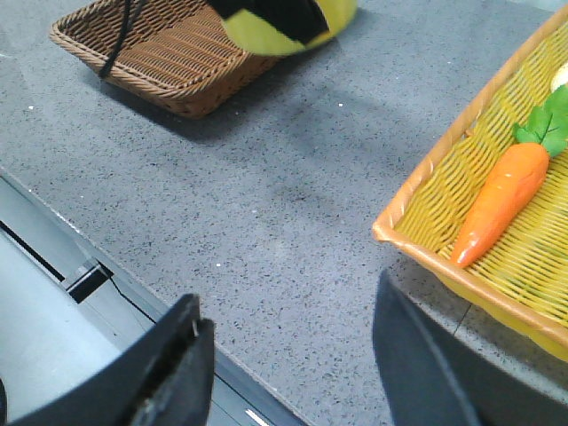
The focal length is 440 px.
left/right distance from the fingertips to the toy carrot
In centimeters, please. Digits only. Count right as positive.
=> +18.5
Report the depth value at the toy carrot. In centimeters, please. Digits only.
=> 35.3
